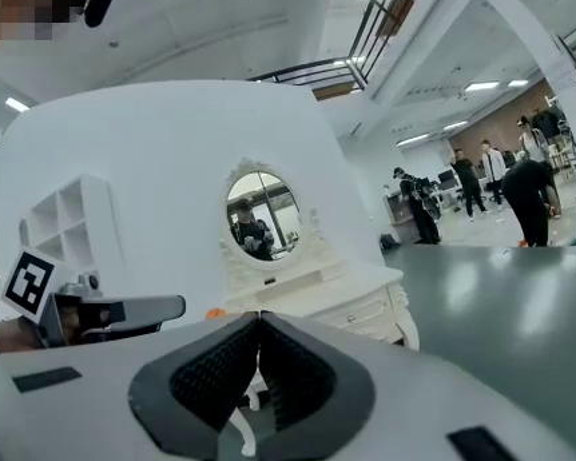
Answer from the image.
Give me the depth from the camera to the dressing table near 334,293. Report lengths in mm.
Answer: 935 mm
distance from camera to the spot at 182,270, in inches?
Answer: 45.1 in
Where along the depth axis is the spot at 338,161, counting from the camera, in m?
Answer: 1.298 m
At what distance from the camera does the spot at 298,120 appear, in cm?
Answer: 127.2 cm
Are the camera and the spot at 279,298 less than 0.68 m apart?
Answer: no
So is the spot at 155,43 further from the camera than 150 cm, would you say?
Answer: yes
